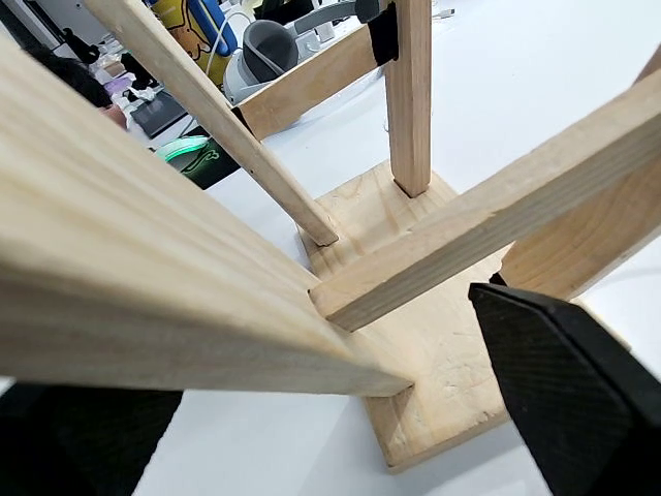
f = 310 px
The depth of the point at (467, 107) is 31.1 cm.
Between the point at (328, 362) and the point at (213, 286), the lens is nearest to the point at (213, 286).
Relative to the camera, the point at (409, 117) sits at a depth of 19.8 cm.
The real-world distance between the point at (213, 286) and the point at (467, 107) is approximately 34.0 cm.
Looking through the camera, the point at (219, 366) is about 6.1 cm away.
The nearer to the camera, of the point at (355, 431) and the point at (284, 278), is the point at (284, 278).
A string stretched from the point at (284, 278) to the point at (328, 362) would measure 2.5 cm.
